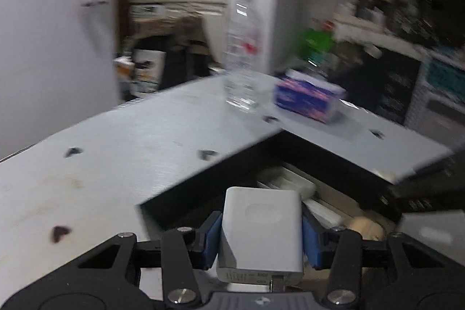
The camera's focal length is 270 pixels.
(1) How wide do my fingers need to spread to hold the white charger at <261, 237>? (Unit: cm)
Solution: My estimate is 4.0 cm.
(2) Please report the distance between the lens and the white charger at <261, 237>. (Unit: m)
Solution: 0.128 m or so.
